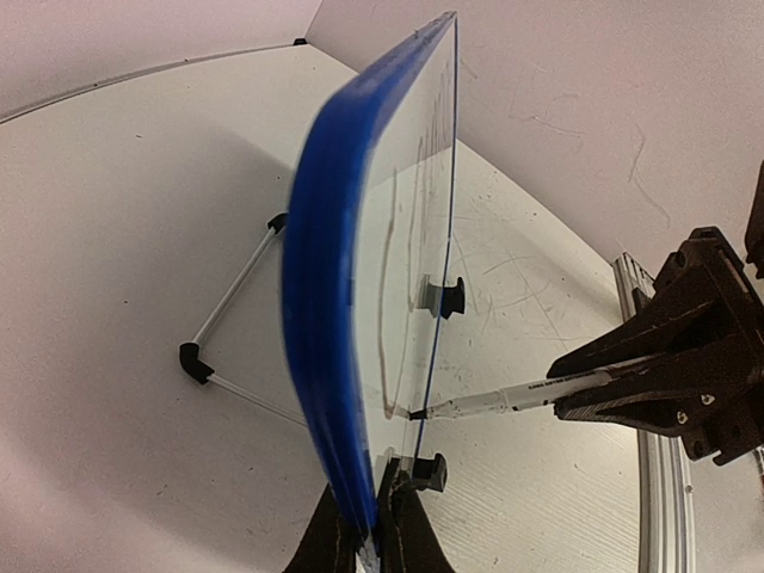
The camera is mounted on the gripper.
1. Find: distance between gripper tips and the marker at (542, 393). Answer in inches.
3.1 inches.
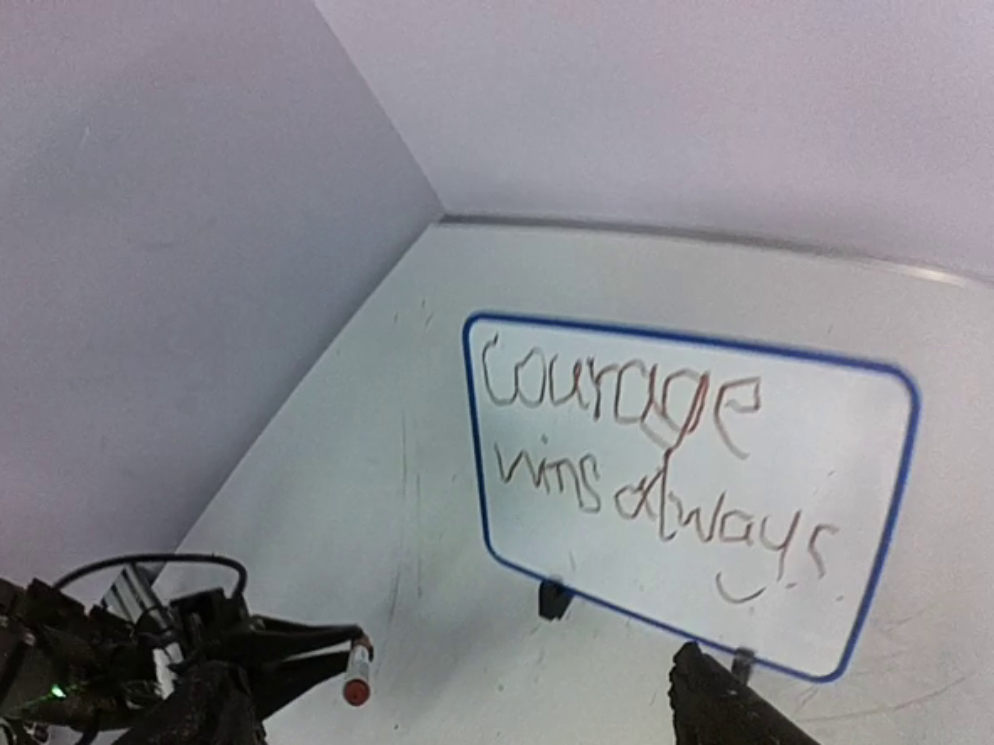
2. Find: distance between gripper tips and the whiteboard at (705, 483). Answer in inches.
10.6 inches.
